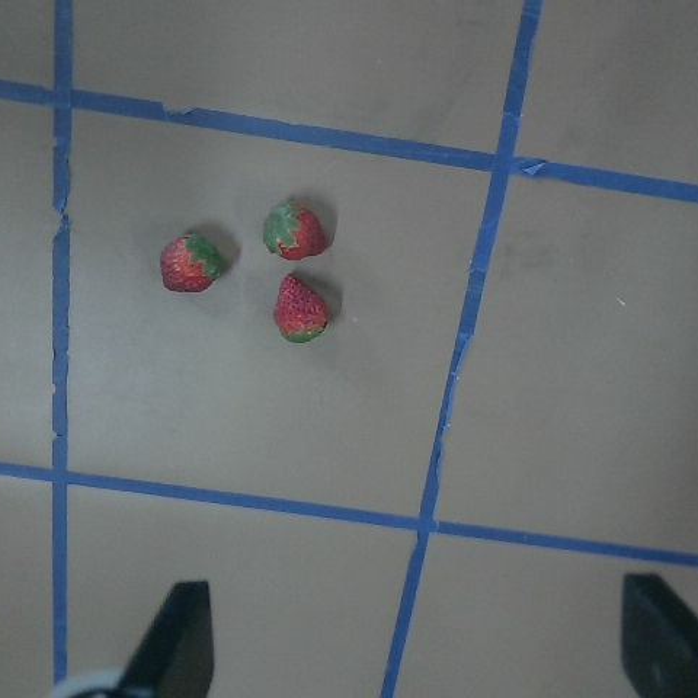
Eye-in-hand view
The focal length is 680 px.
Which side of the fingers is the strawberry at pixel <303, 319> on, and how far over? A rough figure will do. left by 2 in
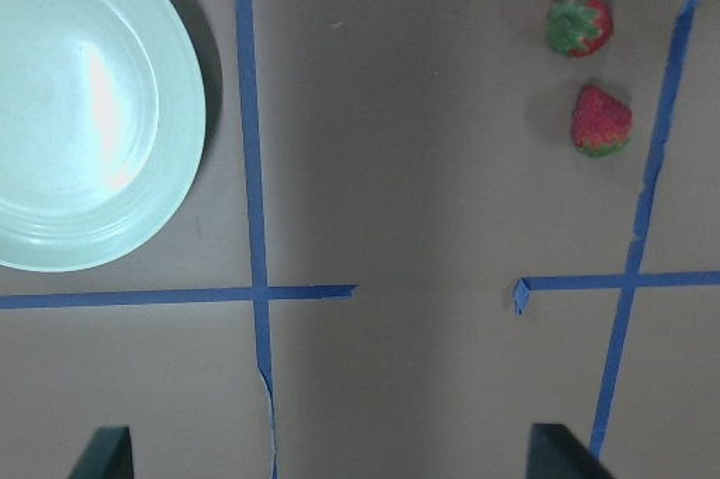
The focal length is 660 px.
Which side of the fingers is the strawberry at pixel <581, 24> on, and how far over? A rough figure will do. right by 5 in
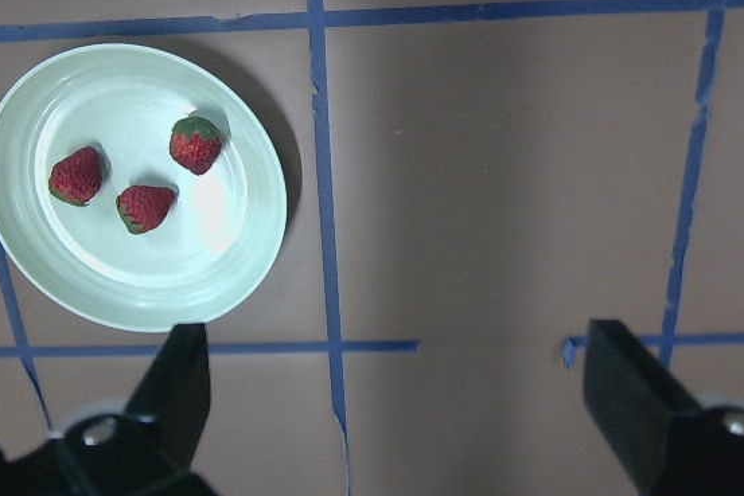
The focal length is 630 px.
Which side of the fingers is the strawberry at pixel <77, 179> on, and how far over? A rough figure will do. left by 7 in
